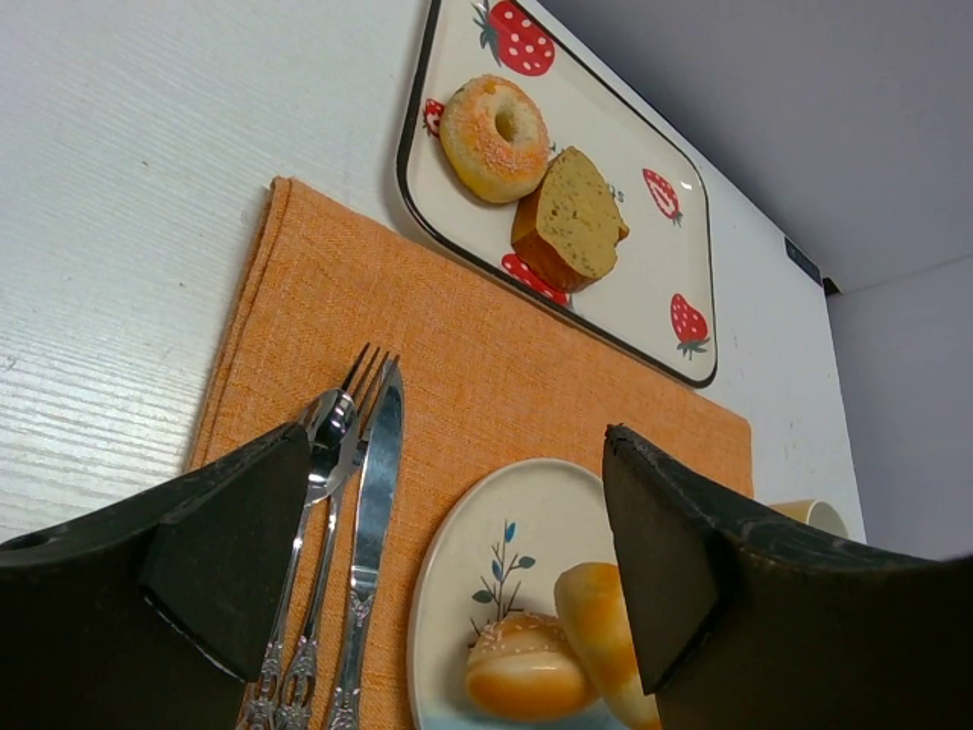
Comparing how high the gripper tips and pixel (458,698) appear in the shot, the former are higher.
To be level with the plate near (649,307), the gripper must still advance 29.8 cm.
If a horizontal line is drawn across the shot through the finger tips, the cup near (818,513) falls below it.
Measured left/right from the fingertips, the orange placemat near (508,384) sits 2.6 cm right.
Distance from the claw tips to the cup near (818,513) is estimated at 36.3 cm.
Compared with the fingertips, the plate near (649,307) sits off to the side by 15.8 cm right.
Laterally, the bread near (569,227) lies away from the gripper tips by 7.3 cm right.
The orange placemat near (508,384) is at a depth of 38.0 cm.
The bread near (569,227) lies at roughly 44.1 cm from the camera.
